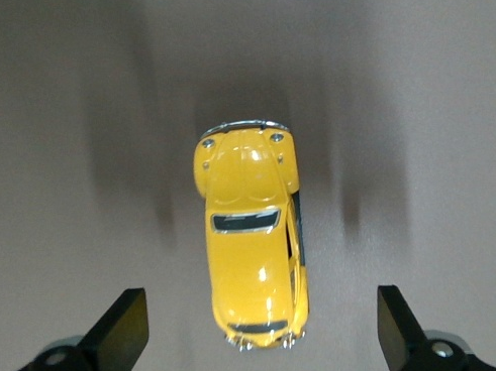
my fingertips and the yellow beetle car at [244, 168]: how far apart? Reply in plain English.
Straight-line range from the fingertips to the yellow beetle car at [244, 168]: 55 mm.
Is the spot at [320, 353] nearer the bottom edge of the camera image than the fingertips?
Yes.
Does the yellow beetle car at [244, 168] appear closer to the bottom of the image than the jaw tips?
No.
